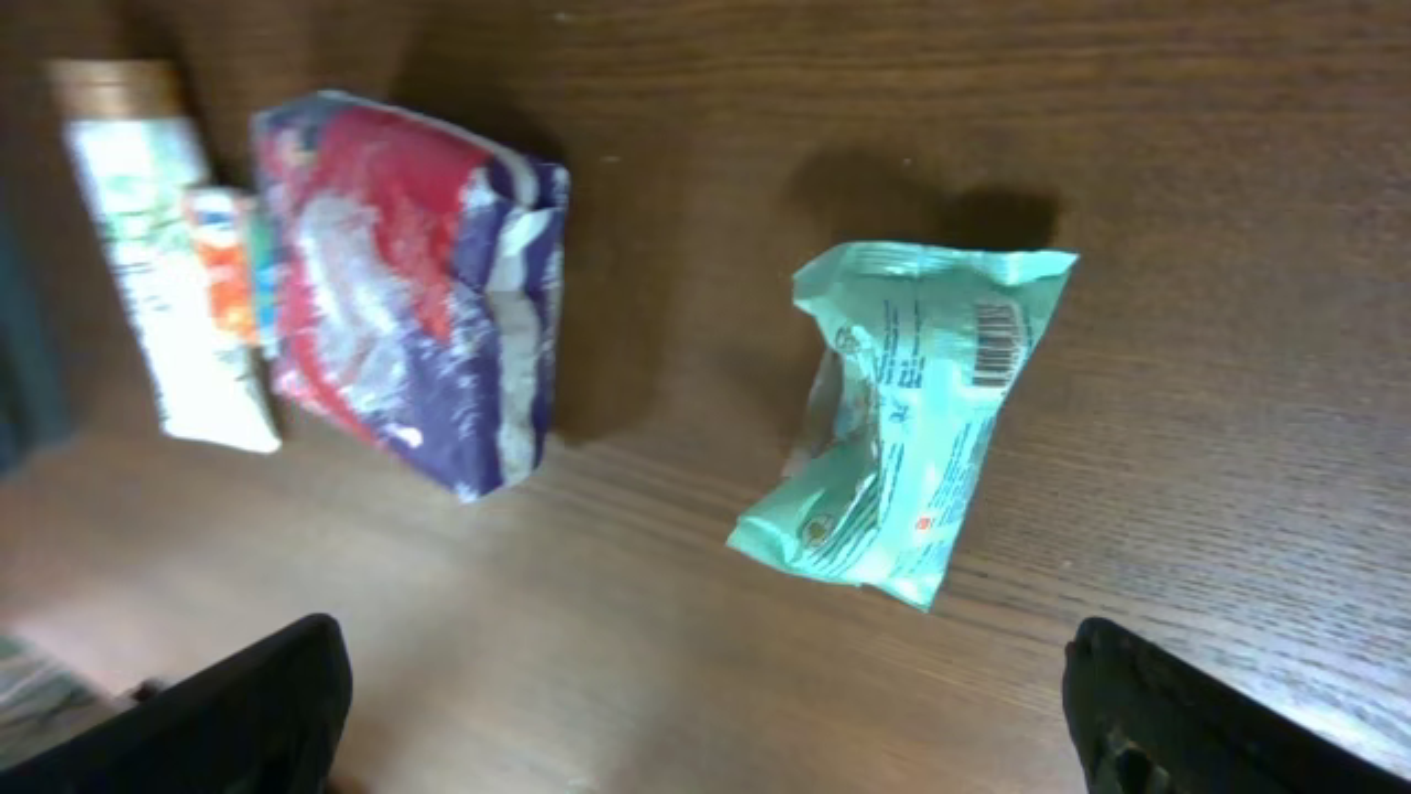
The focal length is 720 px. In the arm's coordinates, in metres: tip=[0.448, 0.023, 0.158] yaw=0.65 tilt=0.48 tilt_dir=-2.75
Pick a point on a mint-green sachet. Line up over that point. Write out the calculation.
Mint-green sachet: at (933, 316)
Spot straight below the gripper: (883, 423)
Offset right in the image ~ 0.008 m
Offset up in the image ~ 0.027 m
Image right, in the arm's axes = (cos(yaw), sin(yaw)) = (cos(0.65), sin(0.65)) = (0.796, 0.605)
Image up, in the arm's axes = (-sin(yaw), cos(yaw)) = (-0.605, 0.796)
Move = offset right * image right + offset up * image up = 0.008 * (0.796, 0.605) + 0.027 * (-0.605, 0.796) = (-0.010, 0.026) m
Goal = tip + move = (0.448, 0.023) + (-0.010, 0.026) = (0.438, 0.049) m
Distance to move = sqrt((-0.010)**2 + 0.026**2) = 0.028 m
Lined up to begin with (within 0.02 m)? 0.028 >= 0.02, so no
